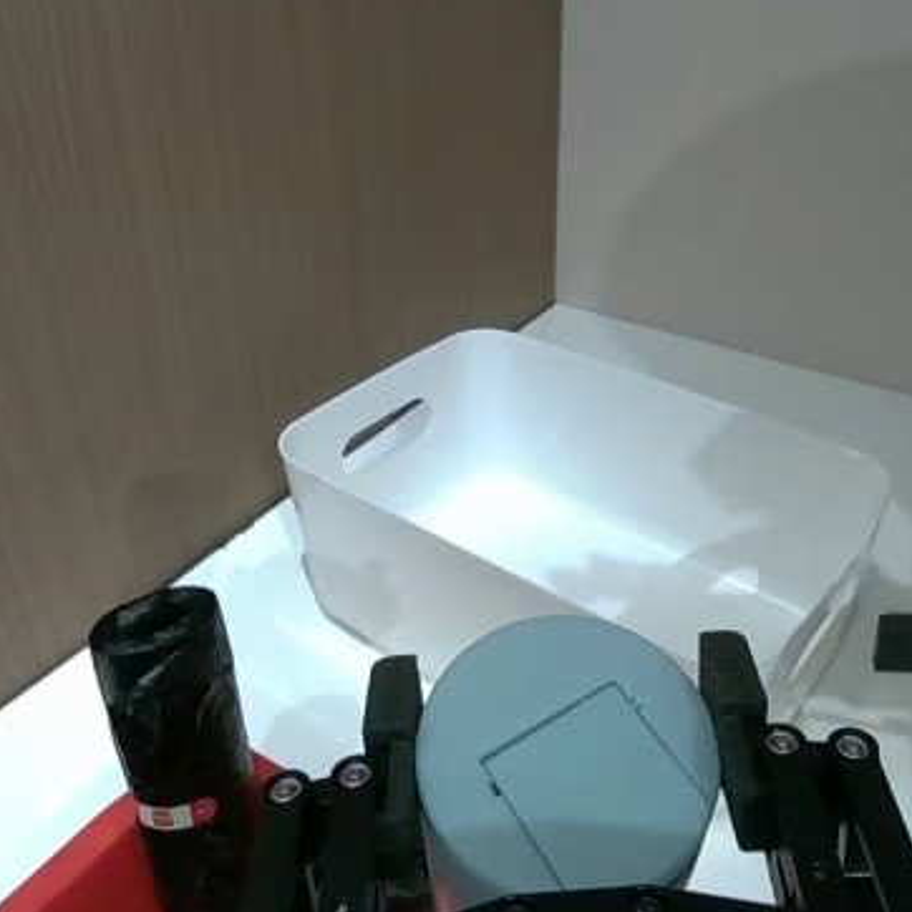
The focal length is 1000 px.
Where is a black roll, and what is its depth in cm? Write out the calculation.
Location: (159, 651)
Endpoints: (134, 796), (249, 767)
Size in the image = sqrt((249 - 134)^2 + (796 - 767)^2) = 119 px
Real size ≈ 4.4 cm
Depth = focal length * real size / size in the image = 1000 * 4.4 / 119 = 37.0 cm
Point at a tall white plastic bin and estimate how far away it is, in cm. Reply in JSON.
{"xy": [502, 479], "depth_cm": 70.2}
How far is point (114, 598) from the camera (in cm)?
58.9
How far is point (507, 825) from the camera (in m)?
0.160
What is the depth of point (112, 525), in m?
0.572
